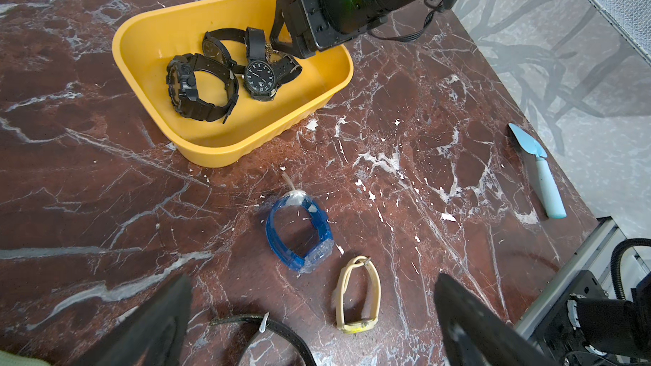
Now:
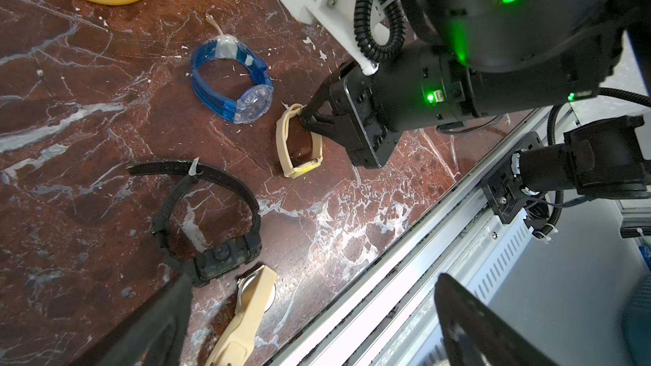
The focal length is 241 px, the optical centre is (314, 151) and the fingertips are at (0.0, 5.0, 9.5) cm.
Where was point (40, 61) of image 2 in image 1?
[159, 216]
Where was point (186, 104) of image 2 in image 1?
[259, 249]
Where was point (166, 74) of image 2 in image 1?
[246, 222]
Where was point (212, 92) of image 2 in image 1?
[280, 239]
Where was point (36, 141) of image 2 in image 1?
[144, 289]
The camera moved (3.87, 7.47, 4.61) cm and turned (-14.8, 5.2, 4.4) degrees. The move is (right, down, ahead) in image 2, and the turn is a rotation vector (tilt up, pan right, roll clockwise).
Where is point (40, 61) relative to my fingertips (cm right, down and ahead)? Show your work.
Match in image 1: (159, 216)
Lens distortion: small, but non-square pixels can throw off triangulation
Depth by eye ~ 18.0 cm
Right of the camera ~ -20.7 cm
Down from the camera ~ -6.4 cm
From the fingertips = (right, down, depth) - fingertips = (-20.7, -6.4, 18.0) - (0.0, 5.0, 9.5) = (-20.7, -11.4, 8.5) cm
Between the fingers? no
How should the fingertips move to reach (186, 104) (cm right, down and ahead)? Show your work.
Match in image 1: (259, 249)
Lens distortion: small, but non-square pixels can throw off triangulation
Depth by eye ~ 21.6 cm
Right of the camera ~ -11.5 cm
Down from the camera ~ -4.0 cm
From the fingertips = (right, down, depth) - fingertips = (-11.5, -4.0, 21.6) - (0.0, 5.0, 9.5) = (-11.5, -9.0, 12.1) cm
Between the fingers? no
